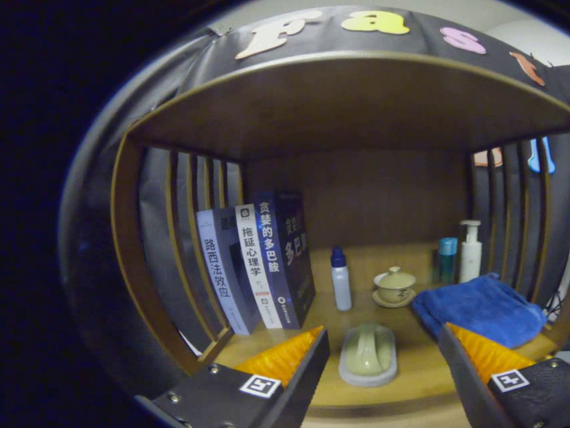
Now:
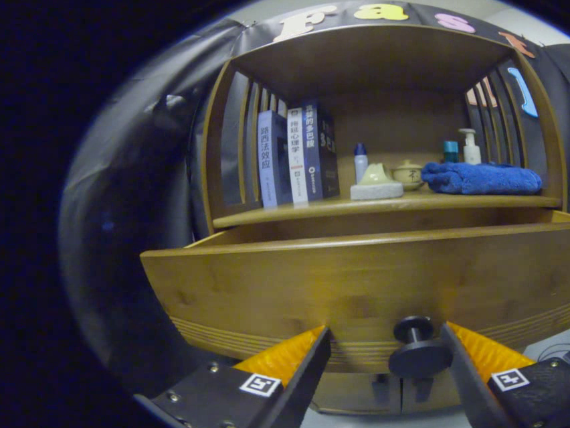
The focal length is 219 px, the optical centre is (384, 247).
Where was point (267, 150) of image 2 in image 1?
[220, 274]
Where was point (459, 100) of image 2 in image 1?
[463, 162]
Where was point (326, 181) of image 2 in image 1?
[300, 301]
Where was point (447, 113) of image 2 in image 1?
[446, 183]
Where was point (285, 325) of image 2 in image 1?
out of view
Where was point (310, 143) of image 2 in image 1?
[273, 266]
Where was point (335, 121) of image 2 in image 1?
[304, 200]
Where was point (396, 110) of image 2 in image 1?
[383, 182]
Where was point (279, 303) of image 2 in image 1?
out of view
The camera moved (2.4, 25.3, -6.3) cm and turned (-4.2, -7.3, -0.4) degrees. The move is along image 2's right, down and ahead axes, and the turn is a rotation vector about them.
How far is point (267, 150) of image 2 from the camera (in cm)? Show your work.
In image 1: (220, 274)
Lens distortion: too large to triangulate
Depth by eye: about 36.2 cm
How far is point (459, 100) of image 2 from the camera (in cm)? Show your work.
In image 1: (463, 162)
Lens distortion: too large to triangulate
Depth by eye: about 49.8 cm
